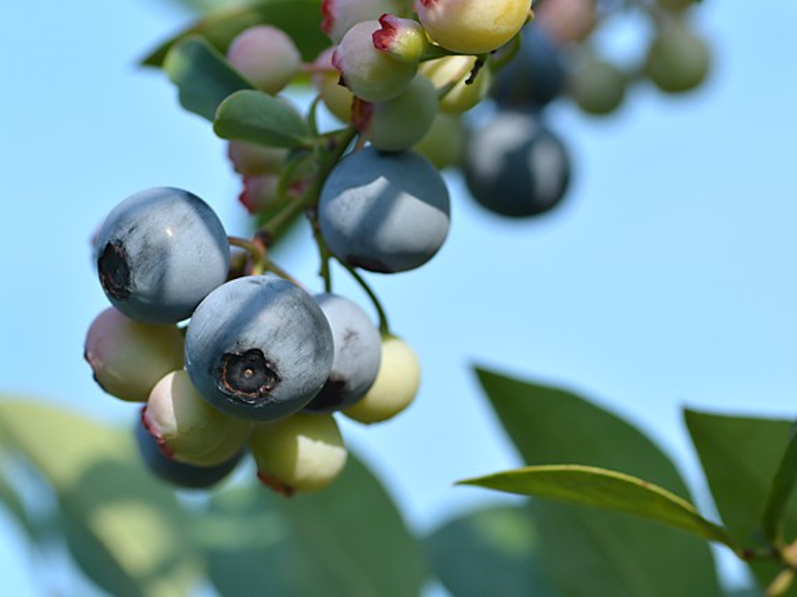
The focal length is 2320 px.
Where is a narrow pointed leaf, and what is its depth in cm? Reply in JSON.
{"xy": [604, 496], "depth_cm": 26.9}
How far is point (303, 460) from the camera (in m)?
0.265
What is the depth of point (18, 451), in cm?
39.0
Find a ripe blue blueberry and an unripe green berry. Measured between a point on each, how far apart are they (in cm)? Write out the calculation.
Ripe blue blueberry: at (258, 349), depth ≈ 24.6 cm
Unripe green berry: at (190, 424), depth ≈ 25.6 cm
Gap across the image ≈ 1.2 cm
Depth gap = 25.6 - 24.6 = 1.0 cm
Straight-line distance = √(gap across the image² + depth gap²) = √(1.2² + 1.0²) = 1.6 cm
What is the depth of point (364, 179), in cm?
25.7
